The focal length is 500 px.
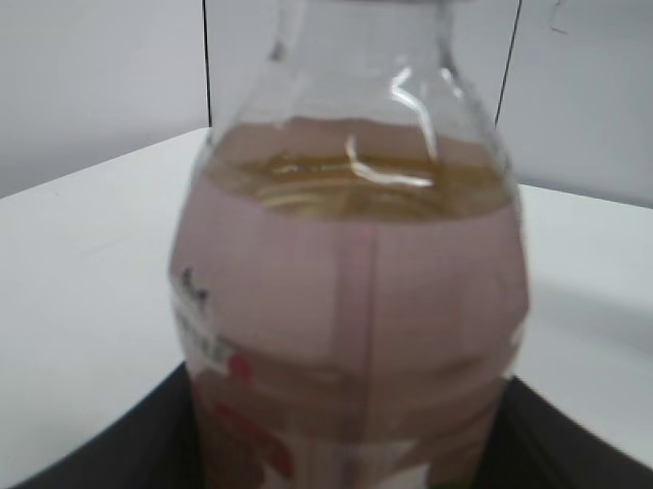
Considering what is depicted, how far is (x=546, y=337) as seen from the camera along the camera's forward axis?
0.969ft

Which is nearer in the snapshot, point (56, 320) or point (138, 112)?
point (56, 320)

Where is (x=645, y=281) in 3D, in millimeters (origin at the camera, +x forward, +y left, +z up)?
(359, -226, -38)

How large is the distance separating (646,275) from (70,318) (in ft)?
1.266

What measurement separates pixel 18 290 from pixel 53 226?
8.8 cm

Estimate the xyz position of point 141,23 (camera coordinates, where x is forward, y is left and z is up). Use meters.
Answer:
(0.561, 0.205, 0.227)

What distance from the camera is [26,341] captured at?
26.9 cm

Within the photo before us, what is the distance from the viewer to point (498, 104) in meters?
0.503

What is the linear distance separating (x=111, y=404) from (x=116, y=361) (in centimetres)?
3.1

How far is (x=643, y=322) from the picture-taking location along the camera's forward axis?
1.034 ft

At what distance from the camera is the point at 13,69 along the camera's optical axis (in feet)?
1.514

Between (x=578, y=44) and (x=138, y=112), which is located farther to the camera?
(x=138, y=112)

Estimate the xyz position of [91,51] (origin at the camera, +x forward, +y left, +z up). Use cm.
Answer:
(52.1, 24.2, 18.2)

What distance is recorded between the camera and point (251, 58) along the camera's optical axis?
2.030ft

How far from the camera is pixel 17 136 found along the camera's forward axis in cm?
48.1

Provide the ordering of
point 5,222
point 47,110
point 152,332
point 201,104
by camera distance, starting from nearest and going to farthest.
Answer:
point 152,332
point 5,222
point 47,110
point 201,104

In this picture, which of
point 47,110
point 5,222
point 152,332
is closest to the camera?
point 152,332

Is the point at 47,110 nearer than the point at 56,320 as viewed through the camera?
No

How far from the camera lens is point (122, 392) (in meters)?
0.242

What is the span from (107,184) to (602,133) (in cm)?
46.0

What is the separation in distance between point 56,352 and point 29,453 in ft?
0.214

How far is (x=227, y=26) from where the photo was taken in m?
0.620
